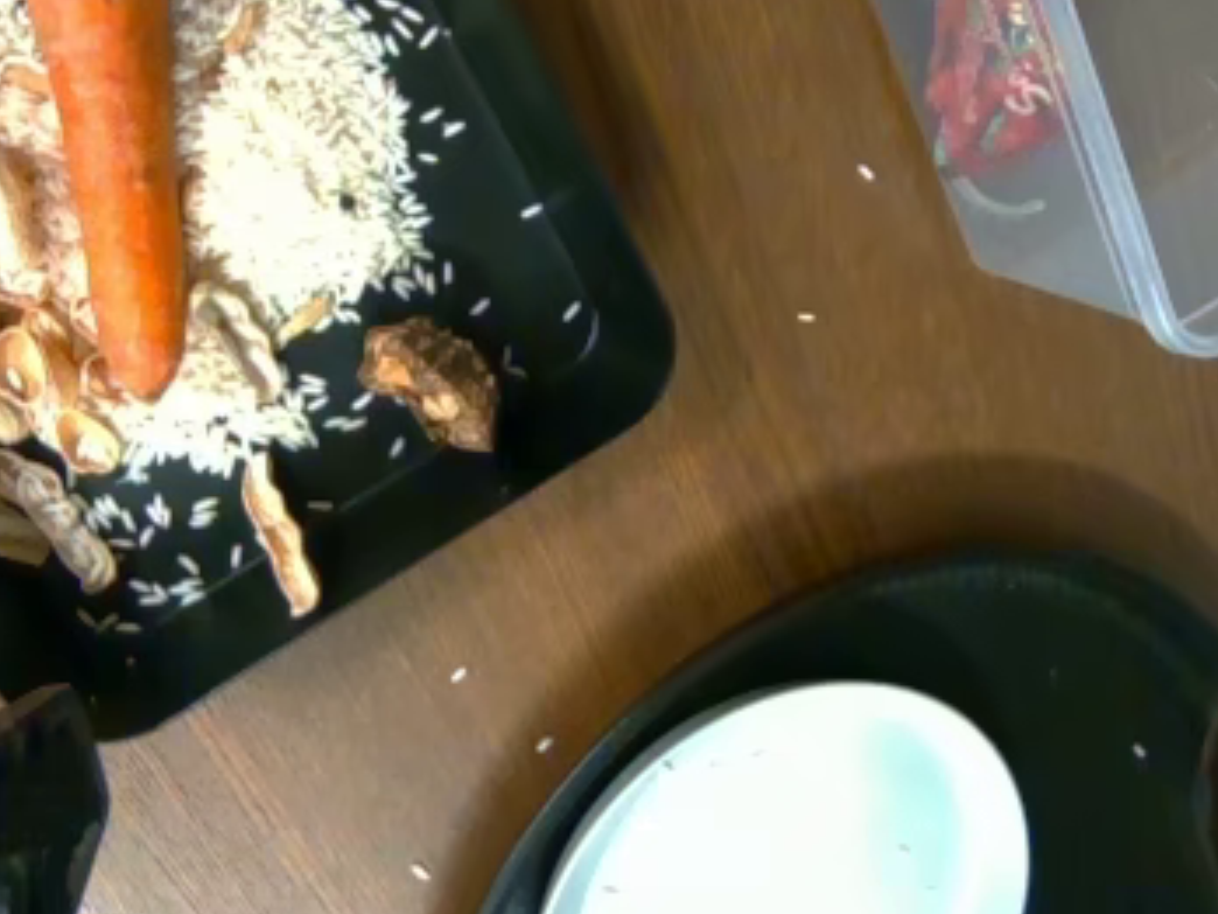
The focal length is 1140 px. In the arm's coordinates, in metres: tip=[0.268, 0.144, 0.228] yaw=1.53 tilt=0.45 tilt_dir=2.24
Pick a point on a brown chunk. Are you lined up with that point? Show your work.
Brown chunk: pixel (428, 372)
Where the gripper would land: (363, 329)
Error right in the image ~ 0.015 m
Error up in the image ~ -0.010 m
Image right, in the arm's axes = (cos(yaw), sin(yaw)) = (cos(1.53), sin(1.53)) = (0.041, 0.999)
Image up, in the arm's axes = (-sin(yaw), cos(yaw)) = (-0.999, 0.041)
Move = error right * image right + error up * image up = 0.015 * (0.041, 0.999) + (-0.010) * (-0.999, 0.041) = (0.011, 0.015) m
Target = tip + move = (0.268, 0.144) + (0.011, 0.015) = (0.279, 0.159) m
Distance to move = sqrt(0.011**2 + 0.015**2) = 0.019 m
Lined up (within 0.02 m)? 0.019 < 0.02, so yes
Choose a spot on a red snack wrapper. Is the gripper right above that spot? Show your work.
Red snack wrapper: pixel (988, 89)
Where the gripper would land: (363, 329)
Error right in the image ~ 0.165 m
Error up in the image ~ 0.066 m
Image right, in the arm's axes = (cos(yaw), sin(yaw)) = (cos(1.53), sin(1.53)) = (0.041, 0.999)
Image up, in the arm's axes = (-sin(yaw), cos(yaw)) = (-0.999, 0.041)
Move = error right * image right + error up * image up = 0.165 * (0.041, 0.999) + 0.066 * (-0.999, 0.041) = (-0.059, 0.168) m
Target = tip + move = (0.268, 0.144) + (-0.059, 0.168) = (0.209, 0.312) m
Distance to move = sqrt((-0.059)**2 + 0.168**2) = 0.178 m
Lined up (within 0.02 m)? 0.178 >= 0.02, so no
